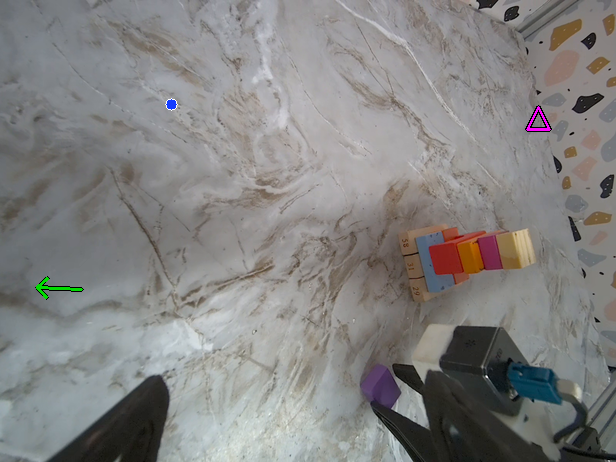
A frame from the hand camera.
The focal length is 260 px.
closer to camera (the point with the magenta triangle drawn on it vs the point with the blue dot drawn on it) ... the point with the blue dot drawn on it
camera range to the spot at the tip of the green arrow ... 0.155m
